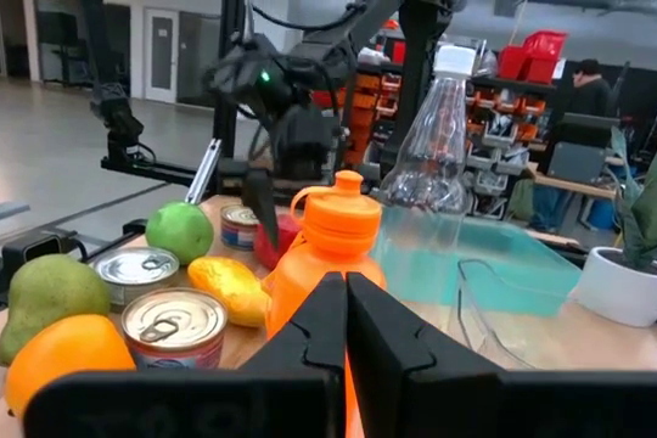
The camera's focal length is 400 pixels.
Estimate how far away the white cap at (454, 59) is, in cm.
33.5
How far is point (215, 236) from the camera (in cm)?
59.7
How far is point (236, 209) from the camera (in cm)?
59.9
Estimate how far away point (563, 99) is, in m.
2.086
